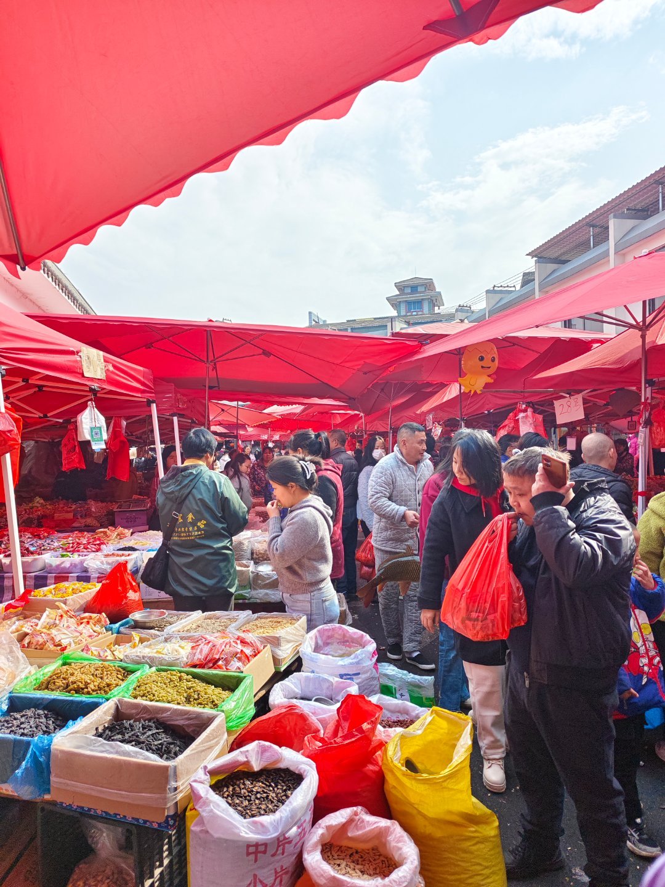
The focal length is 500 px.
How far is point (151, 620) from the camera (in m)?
3.449
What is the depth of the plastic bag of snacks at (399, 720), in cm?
259.2
